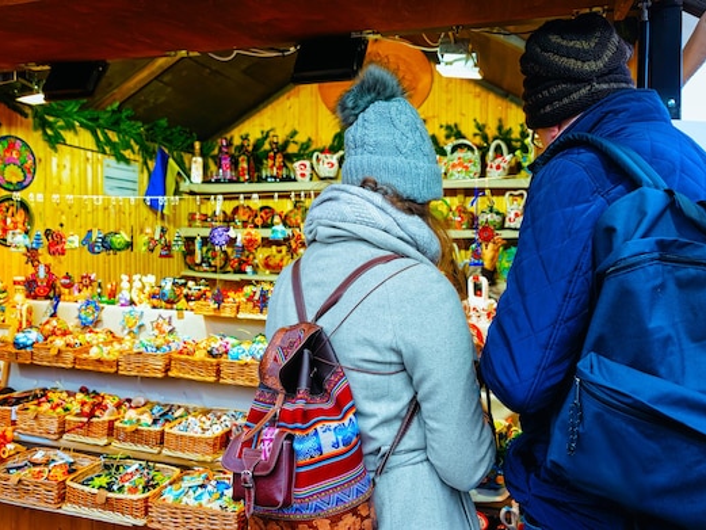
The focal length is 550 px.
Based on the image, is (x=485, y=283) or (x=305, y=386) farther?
(x=485, y=283)

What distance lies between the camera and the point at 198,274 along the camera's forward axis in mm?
5397

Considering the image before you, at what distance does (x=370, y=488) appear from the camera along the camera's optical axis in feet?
3.48

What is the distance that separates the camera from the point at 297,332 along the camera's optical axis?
40.0 inches

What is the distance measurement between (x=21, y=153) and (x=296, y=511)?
4.21m

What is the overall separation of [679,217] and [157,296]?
123 inches

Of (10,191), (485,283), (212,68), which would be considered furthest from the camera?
(212,68)

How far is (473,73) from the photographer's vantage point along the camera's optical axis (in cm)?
242

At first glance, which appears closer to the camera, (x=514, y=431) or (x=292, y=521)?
(x=292, y=521)

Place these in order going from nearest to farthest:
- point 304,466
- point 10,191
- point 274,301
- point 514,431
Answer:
point 304,466
point 274,301
point 514,431
point 10,191

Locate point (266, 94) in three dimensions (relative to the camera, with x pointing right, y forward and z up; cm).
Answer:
(-93, 600, 184)

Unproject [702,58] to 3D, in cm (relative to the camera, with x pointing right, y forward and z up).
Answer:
(152, 235, 89)

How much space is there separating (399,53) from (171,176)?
9.21 ft

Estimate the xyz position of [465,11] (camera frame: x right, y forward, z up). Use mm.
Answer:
(411, 2010, 925)

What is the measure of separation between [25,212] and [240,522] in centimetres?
319

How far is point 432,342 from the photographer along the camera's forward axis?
100 centimetres

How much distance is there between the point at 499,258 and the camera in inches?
170

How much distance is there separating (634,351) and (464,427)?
0.40 meters

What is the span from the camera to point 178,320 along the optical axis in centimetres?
315

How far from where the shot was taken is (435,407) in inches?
40.2

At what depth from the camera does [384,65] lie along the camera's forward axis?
1273mm

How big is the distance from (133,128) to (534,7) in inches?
170

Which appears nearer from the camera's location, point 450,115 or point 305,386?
point 305,386
